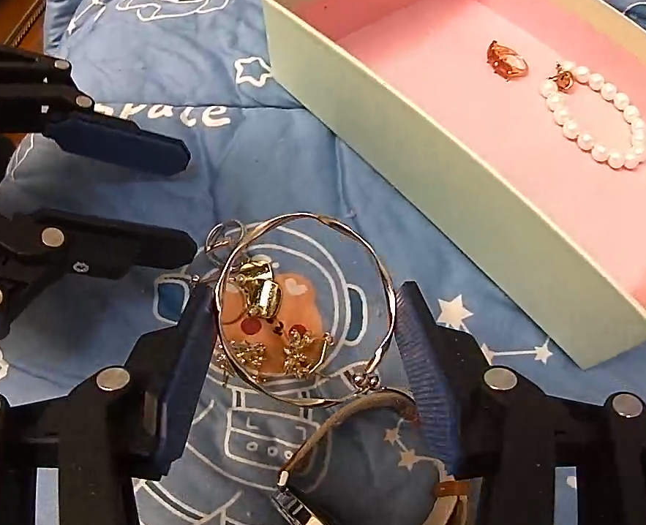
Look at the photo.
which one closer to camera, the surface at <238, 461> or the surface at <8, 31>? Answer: the surface at <238, 461>
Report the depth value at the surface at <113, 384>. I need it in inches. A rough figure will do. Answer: 3 in
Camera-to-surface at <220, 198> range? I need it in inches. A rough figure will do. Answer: 7 in
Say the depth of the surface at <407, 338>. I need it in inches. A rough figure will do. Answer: 5 in
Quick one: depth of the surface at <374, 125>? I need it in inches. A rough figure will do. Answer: 6 in
